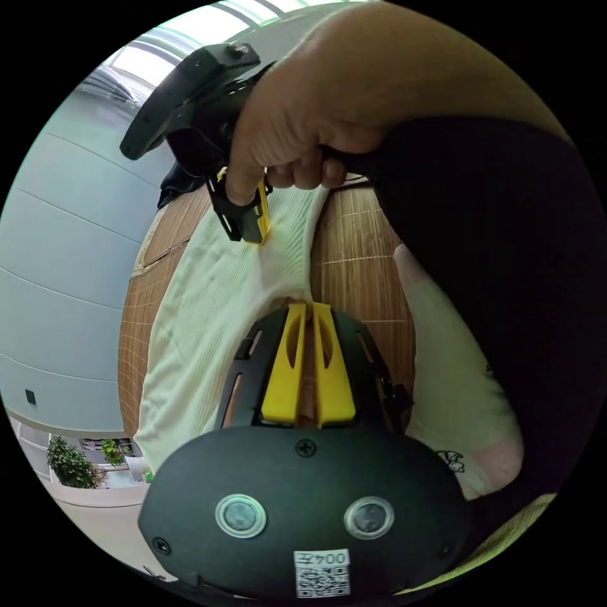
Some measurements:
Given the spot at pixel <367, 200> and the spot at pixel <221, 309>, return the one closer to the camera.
The spot at pixel <367, 200> sits closer.
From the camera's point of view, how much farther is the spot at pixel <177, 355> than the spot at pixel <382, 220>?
9.1 cm behind.
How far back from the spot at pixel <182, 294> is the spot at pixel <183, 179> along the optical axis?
By about 28.7 cm.
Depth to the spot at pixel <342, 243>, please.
Around 20.7 cm.
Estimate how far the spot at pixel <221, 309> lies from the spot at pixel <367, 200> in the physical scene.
~25.6 cm
